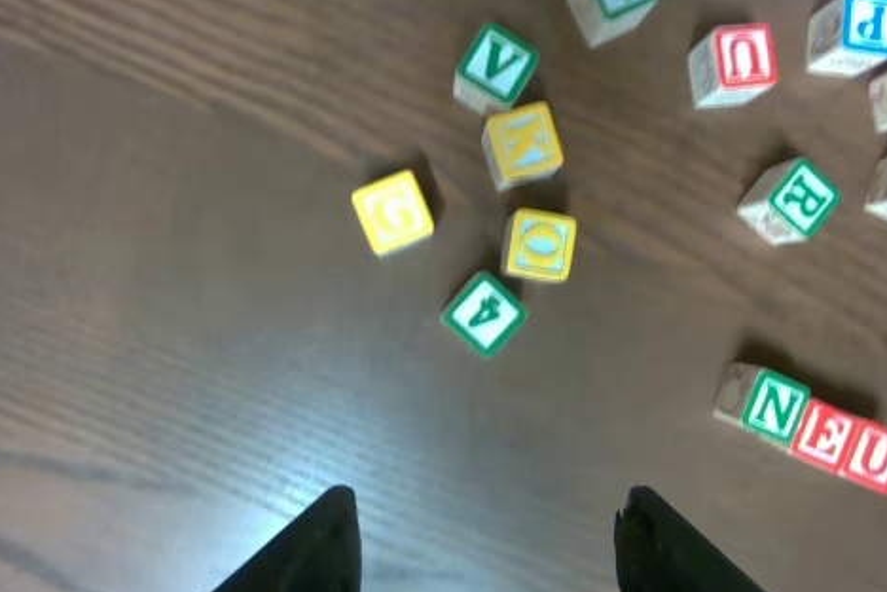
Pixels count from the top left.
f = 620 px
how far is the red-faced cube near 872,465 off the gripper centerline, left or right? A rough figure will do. Right by 20 centimetres.
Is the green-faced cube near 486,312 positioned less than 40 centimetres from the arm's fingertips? Yes.
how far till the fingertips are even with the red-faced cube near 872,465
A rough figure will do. Around 17 centimetres.
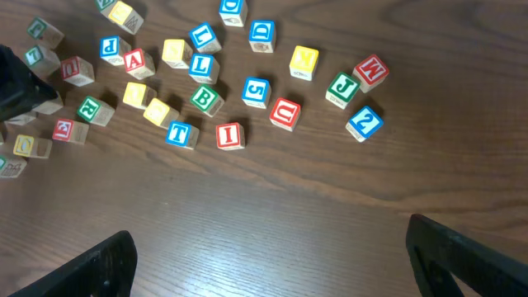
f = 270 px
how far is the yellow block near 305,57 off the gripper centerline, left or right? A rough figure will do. Right by 5 centimetres.
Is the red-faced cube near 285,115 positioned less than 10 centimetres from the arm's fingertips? No.
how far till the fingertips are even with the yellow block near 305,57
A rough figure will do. Around 28 centimetres.
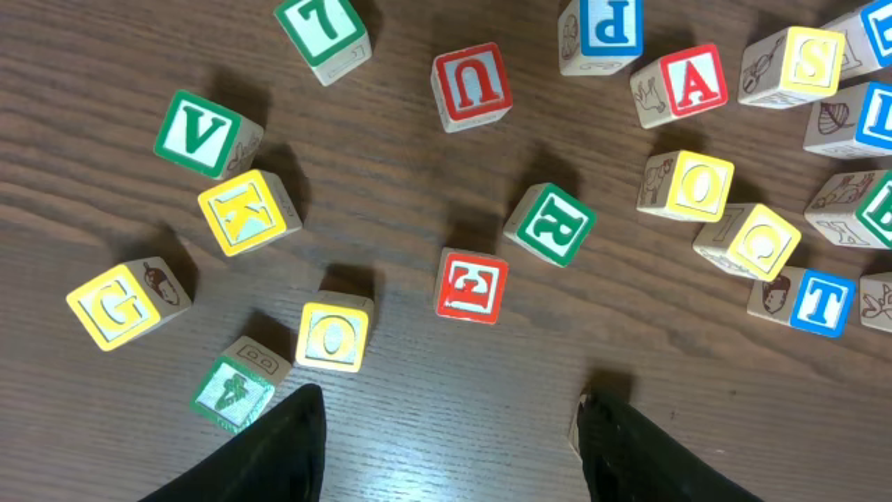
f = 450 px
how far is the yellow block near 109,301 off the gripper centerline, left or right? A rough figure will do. Left by 15 centimetres.
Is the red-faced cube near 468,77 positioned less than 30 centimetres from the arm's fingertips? Yes.
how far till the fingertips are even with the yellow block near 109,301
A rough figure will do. Around 10 centimetres.
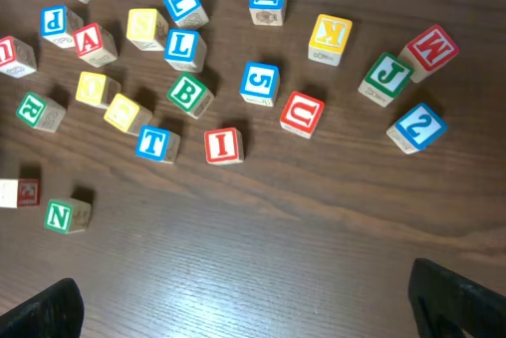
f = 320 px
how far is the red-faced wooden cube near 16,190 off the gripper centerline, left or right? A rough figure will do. Left by 23 centimetres.
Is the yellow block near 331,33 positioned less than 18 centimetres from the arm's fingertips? No.
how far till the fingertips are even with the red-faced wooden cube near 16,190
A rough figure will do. Around 23 centimetres.
